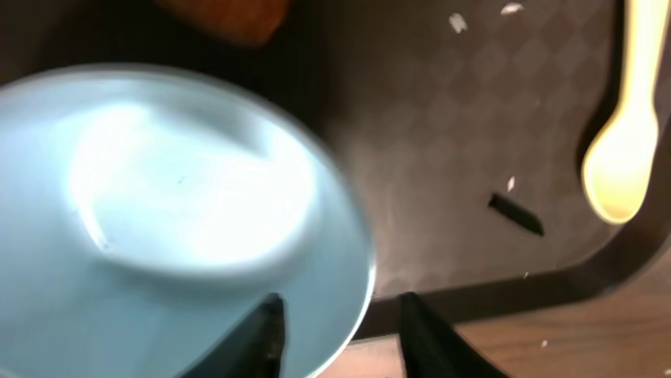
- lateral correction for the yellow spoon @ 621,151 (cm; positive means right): 12.4
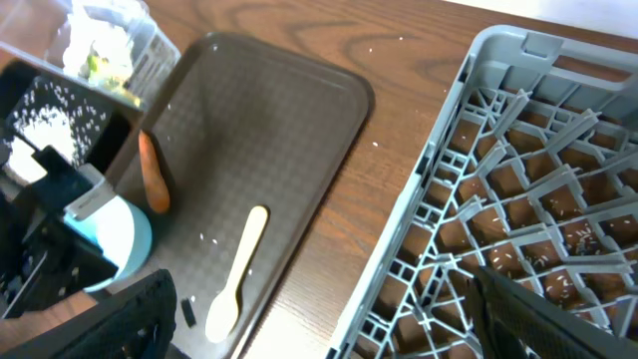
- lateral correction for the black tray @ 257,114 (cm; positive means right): -8.3
